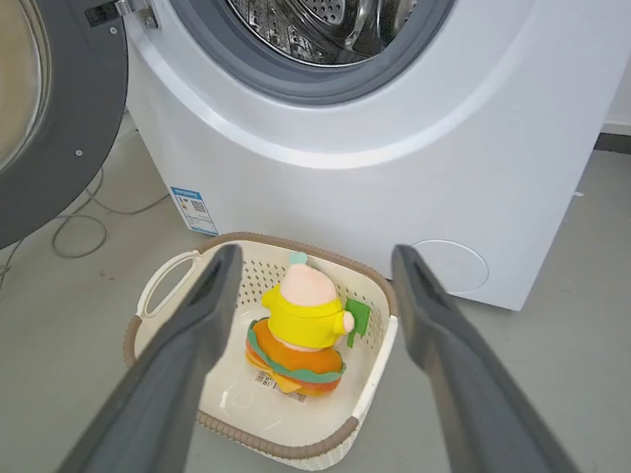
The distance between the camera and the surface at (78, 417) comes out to 53.3 centimeters.
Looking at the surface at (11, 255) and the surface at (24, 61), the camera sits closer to the surface at (24, 61).
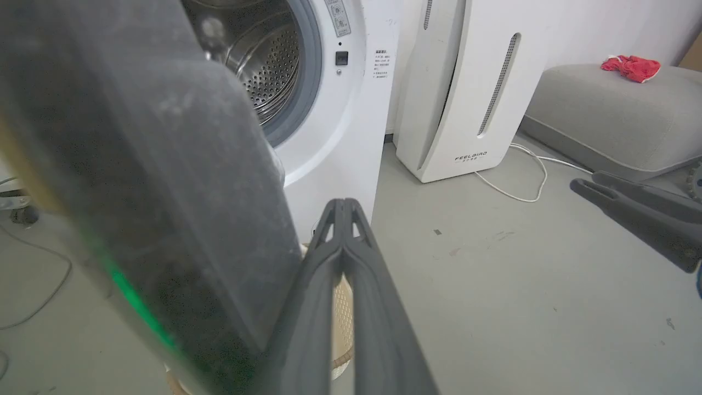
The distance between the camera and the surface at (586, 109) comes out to 104.6 centimeters.
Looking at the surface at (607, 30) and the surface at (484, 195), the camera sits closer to the surface at (484, 195).
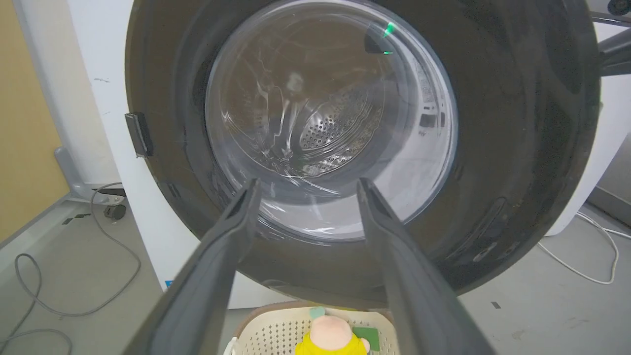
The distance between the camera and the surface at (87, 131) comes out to 82.9 centimeters.
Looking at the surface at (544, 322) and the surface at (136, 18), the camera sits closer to the surface at (136, 18).
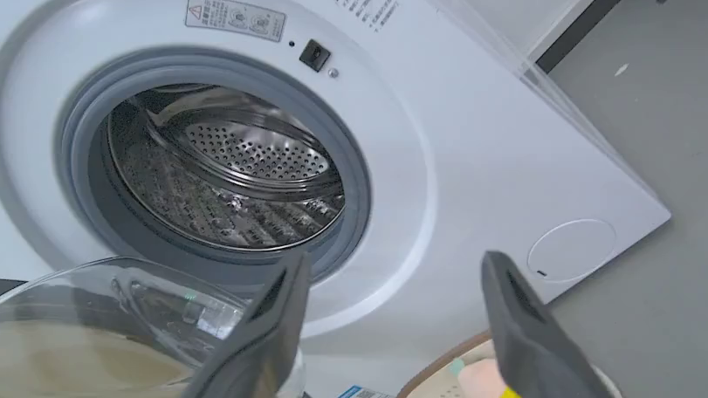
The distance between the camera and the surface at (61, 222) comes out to 53.4 centimeters.
